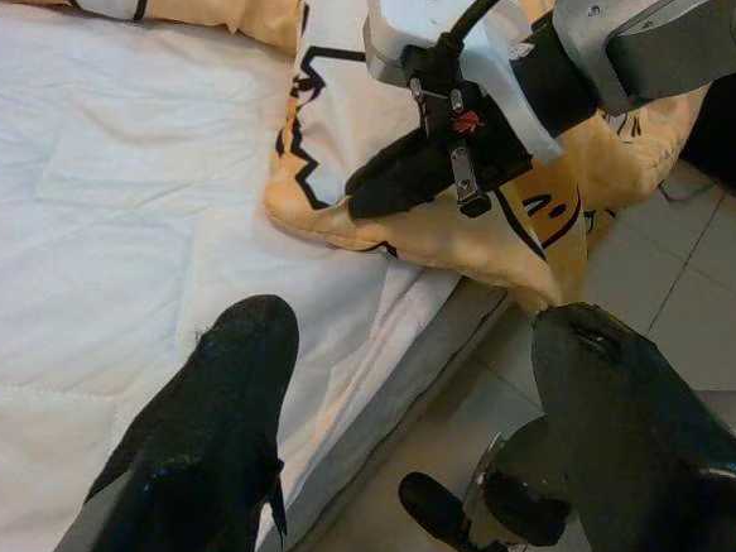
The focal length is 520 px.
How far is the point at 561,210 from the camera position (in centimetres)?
34.1

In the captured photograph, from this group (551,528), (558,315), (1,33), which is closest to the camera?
(558,315)

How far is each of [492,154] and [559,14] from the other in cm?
6.0

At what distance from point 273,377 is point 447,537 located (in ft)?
2.478

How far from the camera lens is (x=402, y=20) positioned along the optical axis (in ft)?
0.629

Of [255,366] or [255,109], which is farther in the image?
[255,109]

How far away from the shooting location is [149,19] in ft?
1.214

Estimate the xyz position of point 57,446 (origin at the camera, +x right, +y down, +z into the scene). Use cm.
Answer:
(-13.1, 7.2, 21.4)

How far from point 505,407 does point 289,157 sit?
0.697 meters

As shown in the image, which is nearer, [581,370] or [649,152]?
[581,370]

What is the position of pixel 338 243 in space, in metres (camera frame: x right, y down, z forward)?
(-0.016, -0.018, 0.290)

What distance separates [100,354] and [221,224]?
0.090m

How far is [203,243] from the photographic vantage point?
272 mm

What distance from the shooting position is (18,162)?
0.920 ft

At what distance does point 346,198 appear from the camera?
27.9 centimetres

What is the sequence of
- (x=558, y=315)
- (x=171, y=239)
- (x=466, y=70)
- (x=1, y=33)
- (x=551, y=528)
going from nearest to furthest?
(x=558, y=315) → (x=466, y=70) → (x=171, y=239) → (x=1, y=33) → (x=551, y=528)

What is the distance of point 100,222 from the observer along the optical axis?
268 mm

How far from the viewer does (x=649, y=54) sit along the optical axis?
192 mm

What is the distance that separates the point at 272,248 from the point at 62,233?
0.106 m

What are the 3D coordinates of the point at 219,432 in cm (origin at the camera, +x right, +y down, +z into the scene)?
(-1.8, 1.9, 6.3)

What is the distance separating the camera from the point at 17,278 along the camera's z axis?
0.806ft

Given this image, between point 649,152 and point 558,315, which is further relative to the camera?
point 649,152

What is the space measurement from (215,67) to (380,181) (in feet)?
0.537
